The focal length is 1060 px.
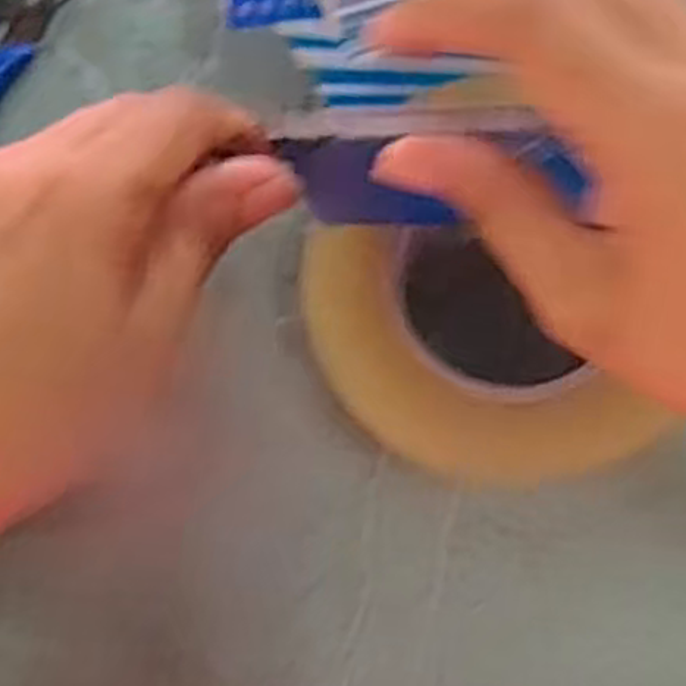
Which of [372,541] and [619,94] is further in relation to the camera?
[372,541]

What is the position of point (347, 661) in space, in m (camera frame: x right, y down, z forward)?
(0.003, 0.103, 0.365)

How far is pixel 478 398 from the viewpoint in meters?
0.324

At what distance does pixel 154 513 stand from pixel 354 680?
87 mm

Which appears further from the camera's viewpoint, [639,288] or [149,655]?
[149,655]

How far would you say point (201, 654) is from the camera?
0.372 meters

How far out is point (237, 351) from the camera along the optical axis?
1.261ft

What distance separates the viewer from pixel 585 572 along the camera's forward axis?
357 millimetres

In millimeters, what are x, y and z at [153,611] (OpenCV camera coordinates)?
(-61, 88, 377)

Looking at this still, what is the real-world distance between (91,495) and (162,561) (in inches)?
1.30

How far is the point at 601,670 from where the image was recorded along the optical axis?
0.355 m

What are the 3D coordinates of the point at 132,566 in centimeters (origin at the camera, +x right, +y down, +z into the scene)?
(-6.8, 7.3, 37.9)

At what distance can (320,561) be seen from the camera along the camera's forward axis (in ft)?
1.221

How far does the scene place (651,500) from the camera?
1.154ft

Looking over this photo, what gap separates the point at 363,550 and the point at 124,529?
81 millimetres

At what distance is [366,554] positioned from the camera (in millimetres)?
370

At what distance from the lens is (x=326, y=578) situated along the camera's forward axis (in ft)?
1.216

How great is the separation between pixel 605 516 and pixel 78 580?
0.585 ft

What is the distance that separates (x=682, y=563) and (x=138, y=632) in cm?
18.2

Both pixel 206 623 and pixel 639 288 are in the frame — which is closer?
pixel 639 288

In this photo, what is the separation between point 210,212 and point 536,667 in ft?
0.649
